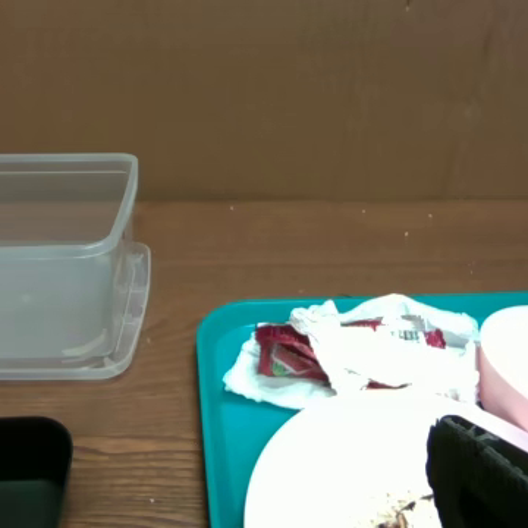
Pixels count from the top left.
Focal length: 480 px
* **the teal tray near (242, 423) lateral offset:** Right 1 inch.
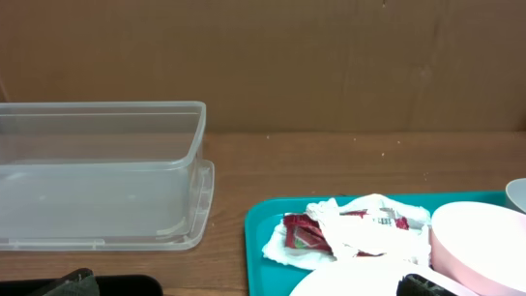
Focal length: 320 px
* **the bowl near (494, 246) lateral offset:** Right 10 inches.
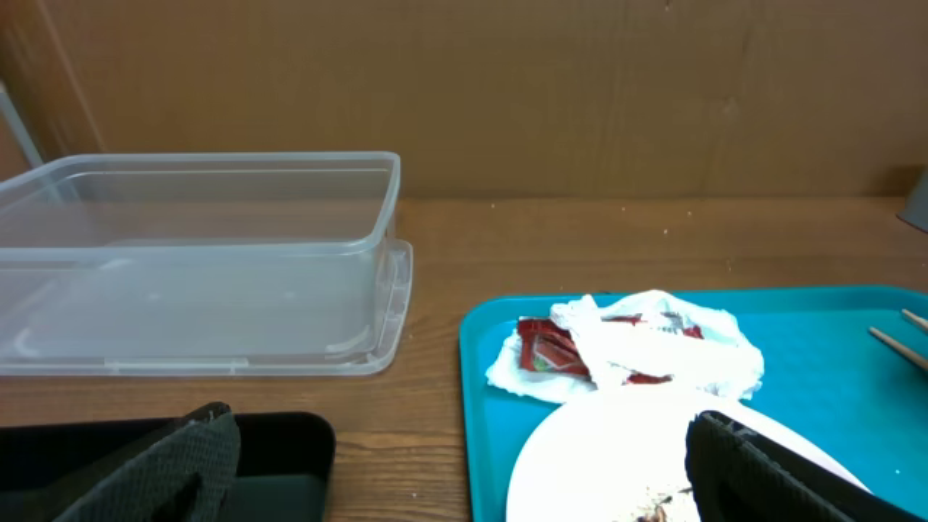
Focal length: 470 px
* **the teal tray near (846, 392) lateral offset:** Right 10 inches.
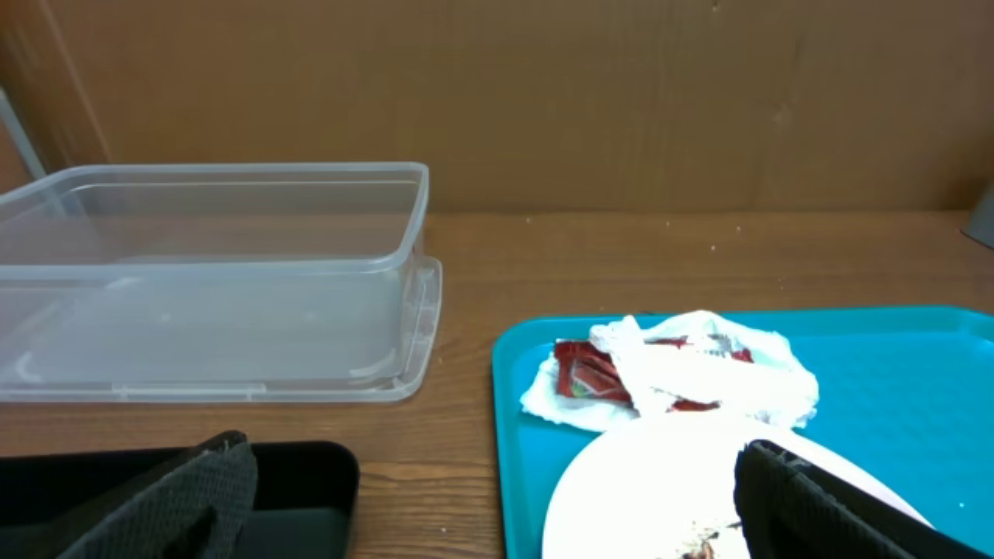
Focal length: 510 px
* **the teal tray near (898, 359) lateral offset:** Right 12 inches.
